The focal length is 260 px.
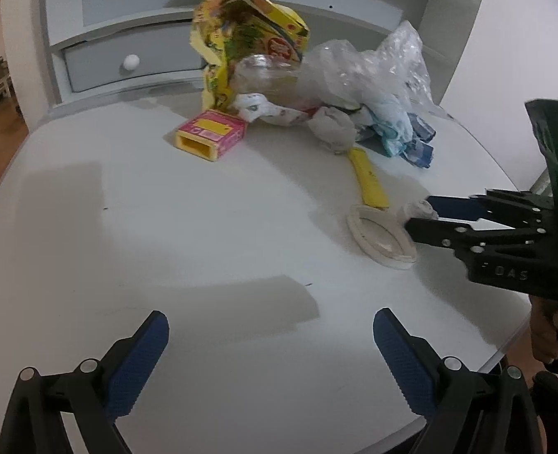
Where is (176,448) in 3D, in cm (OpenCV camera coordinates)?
(-4.9, 10.7, 8.0)

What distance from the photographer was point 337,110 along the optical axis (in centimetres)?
21.0

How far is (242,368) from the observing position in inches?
4.46

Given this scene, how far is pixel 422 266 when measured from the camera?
172mm

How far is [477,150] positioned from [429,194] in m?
0.29

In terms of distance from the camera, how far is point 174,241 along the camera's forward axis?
15.1cm

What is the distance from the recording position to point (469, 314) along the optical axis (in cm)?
15.2

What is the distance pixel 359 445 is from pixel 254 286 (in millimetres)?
112

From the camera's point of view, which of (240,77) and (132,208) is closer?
(132,208)

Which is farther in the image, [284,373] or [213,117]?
[213,117]

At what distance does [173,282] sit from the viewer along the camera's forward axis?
13.4cm

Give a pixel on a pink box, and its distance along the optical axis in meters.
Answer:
[211,134], 0.194 meters

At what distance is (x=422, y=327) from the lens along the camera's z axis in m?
0.14

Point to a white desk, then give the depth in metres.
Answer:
(185,241), 0.152 metres

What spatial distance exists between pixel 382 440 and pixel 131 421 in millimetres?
136

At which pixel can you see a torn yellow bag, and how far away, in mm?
(247,34), 169 mm

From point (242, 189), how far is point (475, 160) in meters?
0.41

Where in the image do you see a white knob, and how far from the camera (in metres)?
[131, 61], 0.263 metres

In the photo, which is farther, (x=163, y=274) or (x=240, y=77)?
(x=240, y=77)

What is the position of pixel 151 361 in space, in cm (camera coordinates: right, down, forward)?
(-5.0, 5.3, 8.1)

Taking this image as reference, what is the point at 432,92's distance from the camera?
1.537ft
